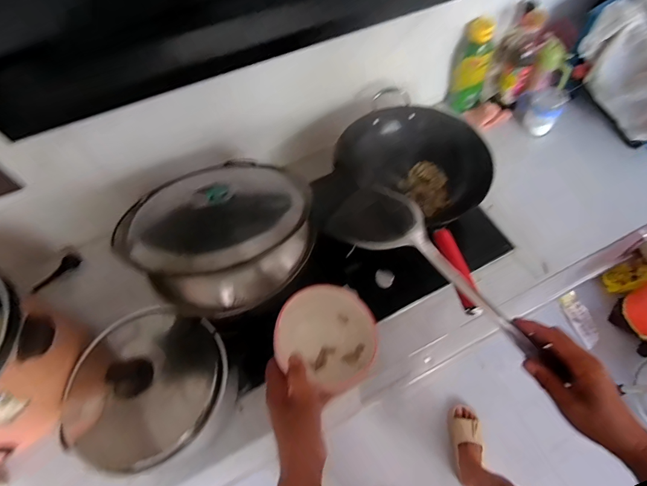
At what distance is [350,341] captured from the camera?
548mm

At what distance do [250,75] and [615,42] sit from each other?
86.7 cm

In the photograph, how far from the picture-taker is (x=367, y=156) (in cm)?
85.7

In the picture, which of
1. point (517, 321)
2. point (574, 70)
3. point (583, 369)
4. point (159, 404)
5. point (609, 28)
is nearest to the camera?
point (583, 369)

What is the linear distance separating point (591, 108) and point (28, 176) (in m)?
1.330

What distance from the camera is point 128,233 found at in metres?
0.643

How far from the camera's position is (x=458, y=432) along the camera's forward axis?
4.167ft

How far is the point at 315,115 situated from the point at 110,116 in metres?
0.449

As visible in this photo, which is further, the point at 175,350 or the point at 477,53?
the point at 477,53

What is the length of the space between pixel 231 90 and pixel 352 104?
295 millimetres

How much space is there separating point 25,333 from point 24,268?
1.159 feet

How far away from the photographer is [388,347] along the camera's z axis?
4.645 ft

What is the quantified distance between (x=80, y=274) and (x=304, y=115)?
2.224 ft

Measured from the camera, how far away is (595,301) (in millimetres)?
1401

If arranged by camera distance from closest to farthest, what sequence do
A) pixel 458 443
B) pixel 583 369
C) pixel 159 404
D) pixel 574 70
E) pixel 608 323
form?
pixel 583 369
pixel 159 404
pixel 574 70
pixel 458 443
pixel 608 323

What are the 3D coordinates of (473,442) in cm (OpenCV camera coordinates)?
(51.2, 67.6, 123.5)

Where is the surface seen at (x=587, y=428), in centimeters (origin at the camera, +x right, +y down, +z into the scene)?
(28.5, 20.0, 38.1)

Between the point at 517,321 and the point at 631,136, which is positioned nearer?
the point at 517,321

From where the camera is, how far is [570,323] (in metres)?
1.403

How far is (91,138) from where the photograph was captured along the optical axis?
79.1 cm

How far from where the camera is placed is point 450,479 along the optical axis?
1.244 meters

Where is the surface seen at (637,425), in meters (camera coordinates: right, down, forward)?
(0.333, 0.193, 0.370)

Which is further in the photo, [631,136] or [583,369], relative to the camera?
[631,136]
